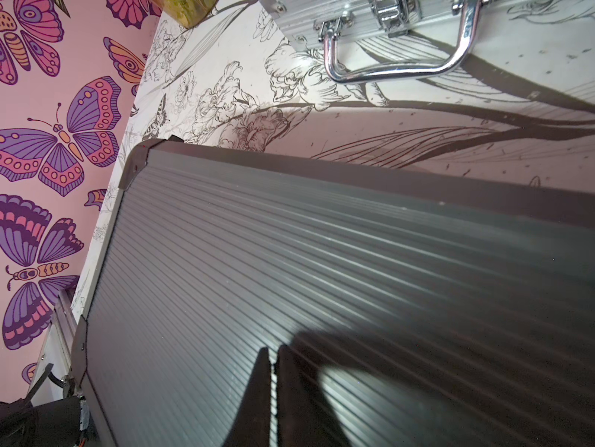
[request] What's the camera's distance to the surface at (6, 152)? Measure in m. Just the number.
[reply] 0.421
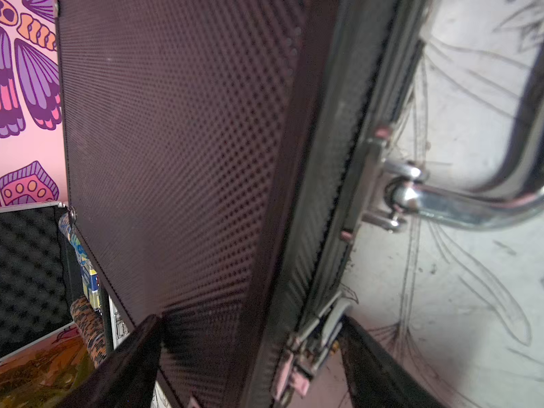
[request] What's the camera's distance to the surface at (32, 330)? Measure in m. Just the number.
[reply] 0.333
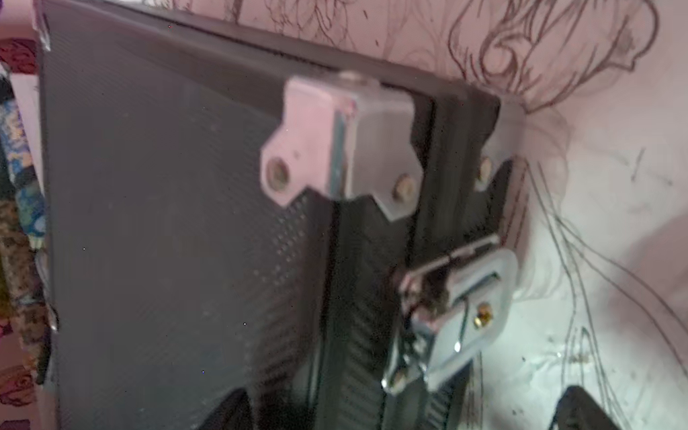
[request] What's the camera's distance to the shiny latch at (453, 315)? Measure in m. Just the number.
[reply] 0.090
